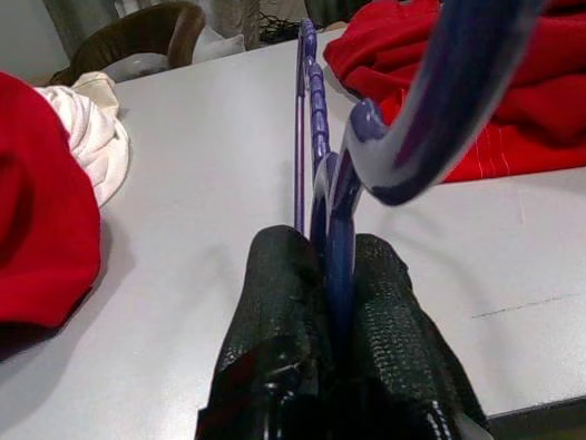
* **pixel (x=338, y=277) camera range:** 7.2 centimeters
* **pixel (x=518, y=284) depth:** 19.5 centimeters
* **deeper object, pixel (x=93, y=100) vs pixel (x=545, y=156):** pixel (x=93, y=100)
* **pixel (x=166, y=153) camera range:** 41.9 centimeters
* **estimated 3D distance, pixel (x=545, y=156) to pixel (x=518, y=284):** 11.3 centimeters
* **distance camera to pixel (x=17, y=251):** 21.5 centimeters
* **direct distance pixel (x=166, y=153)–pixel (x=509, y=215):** 30.4 centimeters
